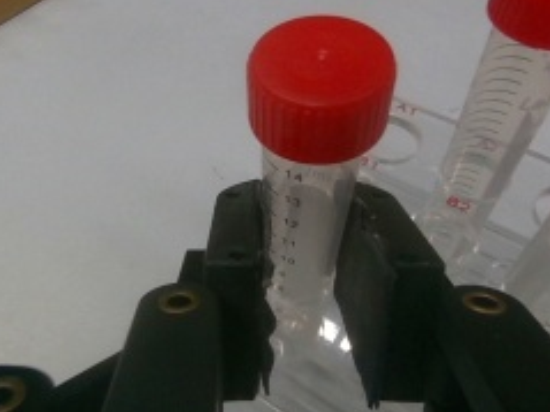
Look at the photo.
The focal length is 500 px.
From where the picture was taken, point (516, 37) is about 91 mm away.
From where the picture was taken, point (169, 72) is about 262 mm away.
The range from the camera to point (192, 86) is 255 mm.
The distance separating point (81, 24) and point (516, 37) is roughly 264 mm.
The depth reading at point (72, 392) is 64 mm.
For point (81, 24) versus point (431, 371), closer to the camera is point (431, 371).
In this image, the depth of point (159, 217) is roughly 208 mm.
